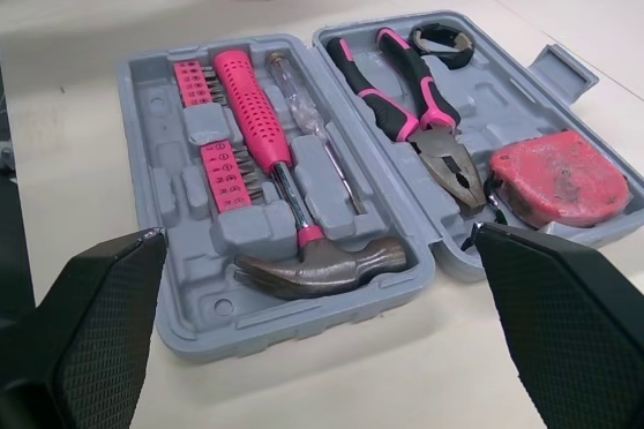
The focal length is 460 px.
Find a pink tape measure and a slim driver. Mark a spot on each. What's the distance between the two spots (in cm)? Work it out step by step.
Pink tape measure: at (558, 179), depth: about 22.8 cm
Slim driver: at (302, 120), depth: about 26.1 cm
Gap across the image: about 13.2 cm
Depth gap = 26.1 - 22.8 = 3.3 cm
Straight-line distance = sqrt(gap across the image^2 + depth gap^2) = sqrt(13.2^2 + 3.3^2) = 13.6 cm
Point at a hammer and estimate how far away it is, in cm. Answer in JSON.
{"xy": [320, 269], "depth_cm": 19.7}
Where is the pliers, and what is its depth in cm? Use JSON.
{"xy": [444, 155], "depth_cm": 24.5}
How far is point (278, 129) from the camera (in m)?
0.252
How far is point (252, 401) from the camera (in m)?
0.177
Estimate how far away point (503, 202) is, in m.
0.234
